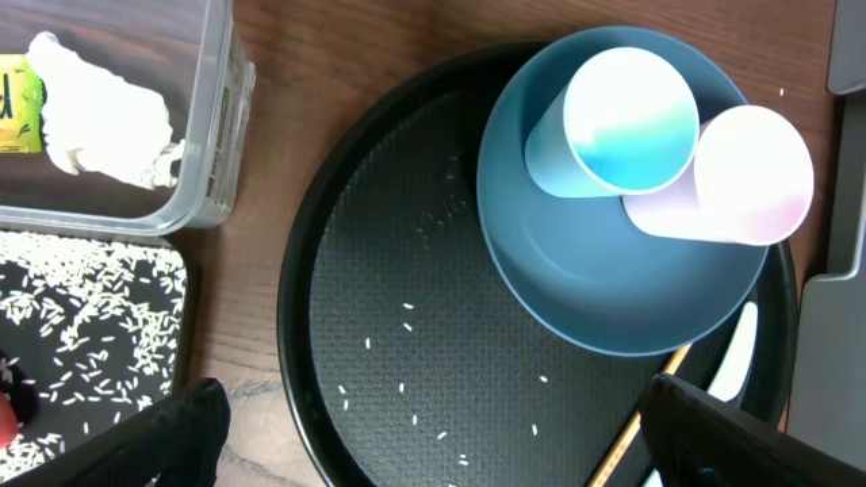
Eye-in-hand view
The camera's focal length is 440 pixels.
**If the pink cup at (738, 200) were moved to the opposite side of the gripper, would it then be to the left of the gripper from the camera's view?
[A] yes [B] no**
[A] yes

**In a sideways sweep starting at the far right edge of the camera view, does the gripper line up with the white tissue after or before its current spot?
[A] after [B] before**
[A] after

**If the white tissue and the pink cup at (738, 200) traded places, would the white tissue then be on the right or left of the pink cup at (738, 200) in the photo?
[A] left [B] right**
[B] right

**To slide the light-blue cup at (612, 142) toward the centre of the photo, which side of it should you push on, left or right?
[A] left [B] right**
[B] right

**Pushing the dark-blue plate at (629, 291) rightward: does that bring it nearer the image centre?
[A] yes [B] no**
[B] no

